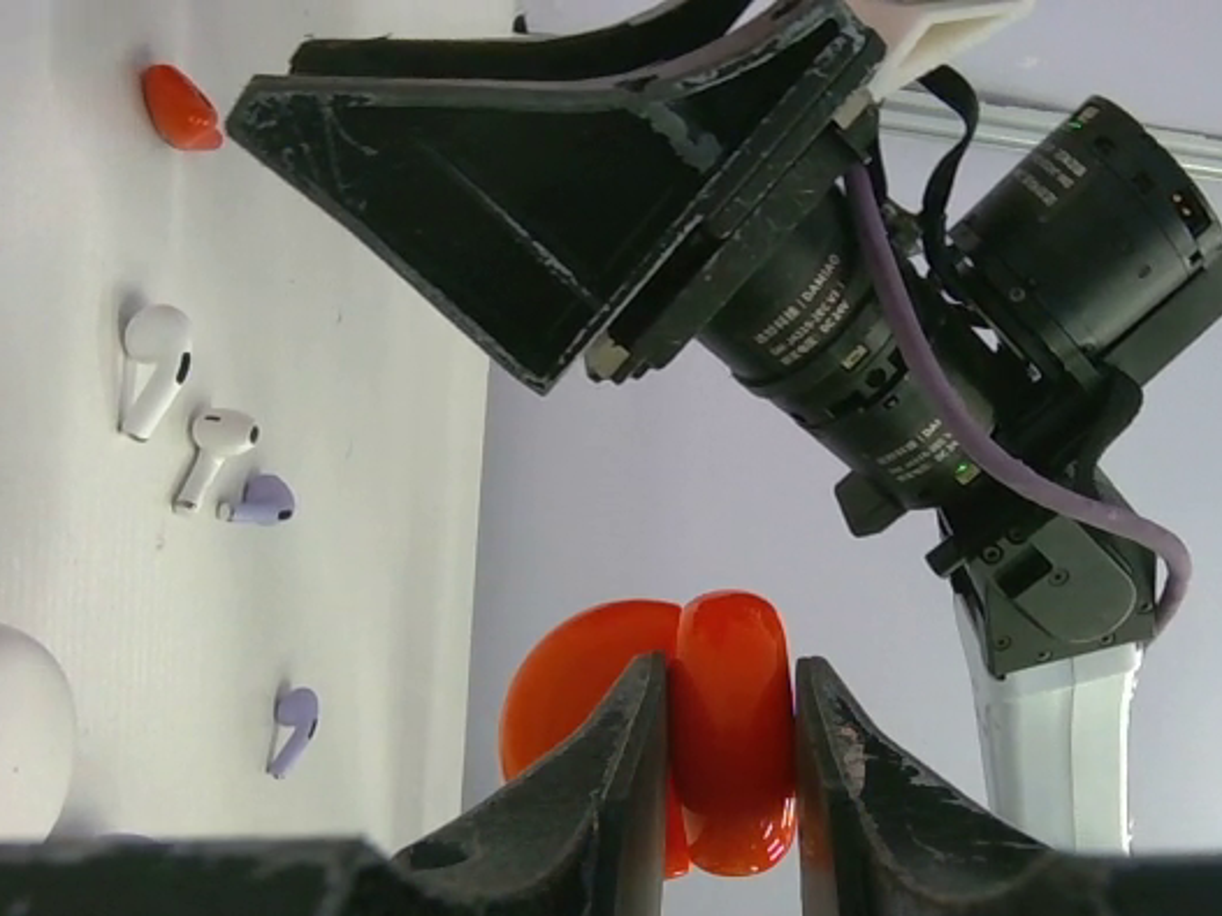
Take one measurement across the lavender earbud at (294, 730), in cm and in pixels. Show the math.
Actual size ≈ 2.8 cm
Edge pixels: (290, 768), (299, 689)
Size in the image = √((299 − 290)² + (768 − 689)²) = 80 px
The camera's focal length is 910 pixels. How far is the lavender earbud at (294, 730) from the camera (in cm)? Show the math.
Distance from the camera = focal length × actual size / size in the image = 910 × 2.8 / 80 = 31.9 cm
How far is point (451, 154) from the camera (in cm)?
18.3
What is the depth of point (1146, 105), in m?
0.827
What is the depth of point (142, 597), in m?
0.226
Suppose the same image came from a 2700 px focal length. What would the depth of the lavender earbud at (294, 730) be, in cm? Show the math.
Distance from the camera = focal length × actual size / size in the image = 2700 × 2.8 / 80 = 94.5 cm
